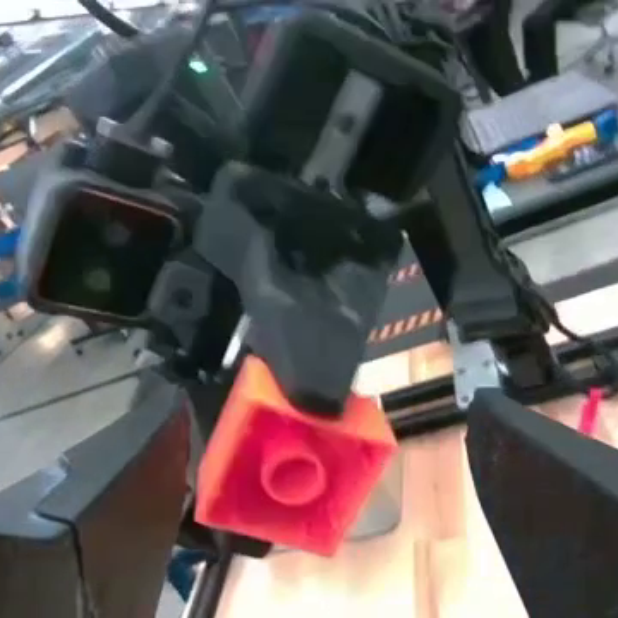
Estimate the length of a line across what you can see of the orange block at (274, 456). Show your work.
True span ≈ 3.3 cm
Endpoints: (214, 435), (370, 491)
Apparent span = sqrt((370 - 214)^2 + (491 - 435)^2) = 166 px
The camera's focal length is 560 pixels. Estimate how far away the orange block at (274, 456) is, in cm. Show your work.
Distance = focal length * true span / apparent span = 560 * 3.3 / 166 = 11.1 cm
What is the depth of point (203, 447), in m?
0.160
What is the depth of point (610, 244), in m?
2.289
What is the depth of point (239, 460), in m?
0.106
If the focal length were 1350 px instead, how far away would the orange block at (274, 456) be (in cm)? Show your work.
Distance = focal length * true span / apparent span = 1350 * 3.3 / 166 = 26.8 cm
